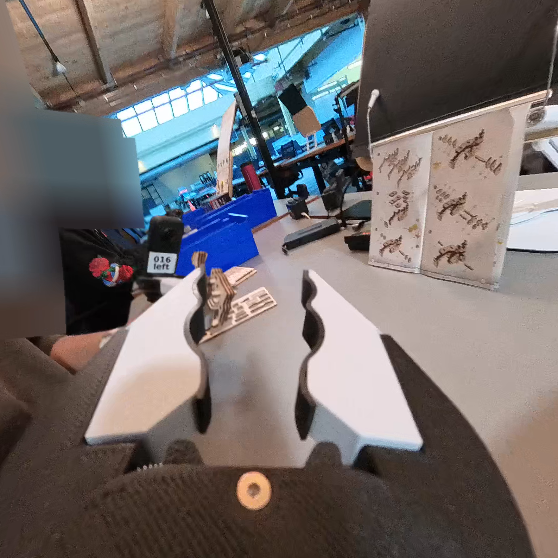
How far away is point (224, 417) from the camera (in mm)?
280

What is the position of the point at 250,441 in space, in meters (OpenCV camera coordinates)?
(-0.026, 0.147, 0.244)

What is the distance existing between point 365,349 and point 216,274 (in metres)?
0.209

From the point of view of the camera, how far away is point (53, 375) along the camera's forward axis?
0.313 metres

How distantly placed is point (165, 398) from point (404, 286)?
1.166ft

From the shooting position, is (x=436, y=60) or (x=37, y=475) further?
(x=436, y=60)

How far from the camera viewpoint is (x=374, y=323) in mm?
328

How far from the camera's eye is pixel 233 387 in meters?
0.316

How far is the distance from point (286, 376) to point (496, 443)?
0.570 ft

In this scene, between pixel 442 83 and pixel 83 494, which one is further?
pixel 442 83

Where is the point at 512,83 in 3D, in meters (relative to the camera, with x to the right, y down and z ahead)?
(0.209, -0.175, 0.288)

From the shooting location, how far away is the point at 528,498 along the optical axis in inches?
6.09

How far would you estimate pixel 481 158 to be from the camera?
0.298 metres

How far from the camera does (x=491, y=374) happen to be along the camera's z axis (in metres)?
0.225

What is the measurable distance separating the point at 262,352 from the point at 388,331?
0.493 ft

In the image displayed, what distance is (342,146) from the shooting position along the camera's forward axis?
253.2 centimetres

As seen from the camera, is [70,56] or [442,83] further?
[70,56]

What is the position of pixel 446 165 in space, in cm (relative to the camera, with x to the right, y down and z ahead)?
(18.0, -12.1, 33.4)

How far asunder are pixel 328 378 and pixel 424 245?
1.130ft

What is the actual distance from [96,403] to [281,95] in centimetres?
318.3

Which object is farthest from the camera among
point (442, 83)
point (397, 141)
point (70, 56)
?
point (70, 56)

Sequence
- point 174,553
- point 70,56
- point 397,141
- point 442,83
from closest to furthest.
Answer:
point 174,553
point 442,83
point 397,141
point 70,56

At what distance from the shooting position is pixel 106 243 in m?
1.022
